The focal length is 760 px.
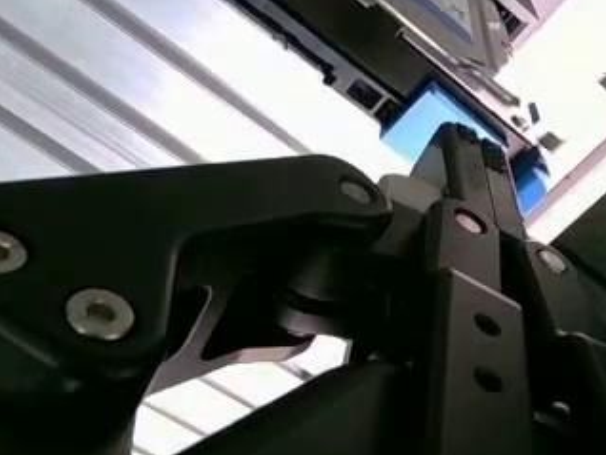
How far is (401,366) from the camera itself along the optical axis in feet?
0.300

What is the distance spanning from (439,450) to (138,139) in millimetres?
327

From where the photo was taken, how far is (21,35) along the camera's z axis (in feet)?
1.175

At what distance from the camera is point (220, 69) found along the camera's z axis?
354 mm

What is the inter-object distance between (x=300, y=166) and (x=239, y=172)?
0.011 metres

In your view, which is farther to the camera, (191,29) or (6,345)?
(191,29)

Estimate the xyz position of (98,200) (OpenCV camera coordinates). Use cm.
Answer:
(-2.4, -0.3, 9.2)

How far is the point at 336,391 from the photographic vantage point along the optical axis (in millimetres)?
84

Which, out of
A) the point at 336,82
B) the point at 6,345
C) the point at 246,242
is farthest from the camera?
the point at 336,82

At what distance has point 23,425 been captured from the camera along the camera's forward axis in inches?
3.08

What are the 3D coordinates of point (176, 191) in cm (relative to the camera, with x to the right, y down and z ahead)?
(-1.6, -0.5, 9.9)

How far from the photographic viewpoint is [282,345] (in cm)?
12.2

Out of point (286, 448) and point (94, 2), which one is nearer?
point (286, 448)

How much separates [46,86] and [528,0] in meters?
0.224

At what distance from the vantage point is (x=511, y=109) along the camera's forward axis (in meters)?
0.191

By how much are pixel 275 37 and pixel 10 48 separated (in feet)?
0.728

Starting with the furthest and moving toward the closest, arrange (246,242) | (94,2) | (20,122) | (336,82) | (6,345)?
(20,122), (94,2), (336,82), (246,242), (6,345)

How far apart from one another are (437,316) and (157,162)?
0.309 m

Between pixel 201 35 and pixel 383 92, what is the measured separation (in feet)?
0.596

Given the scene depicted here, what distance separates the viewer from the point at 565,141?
34.8 cm

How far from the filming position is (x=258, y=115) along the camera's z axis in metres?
0.363

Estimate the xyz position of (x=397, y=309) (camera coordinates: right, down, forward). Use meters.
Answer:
(0.014, 0.012, 0.108)

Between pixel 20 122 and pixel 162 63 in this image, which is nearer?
pixel 162 63
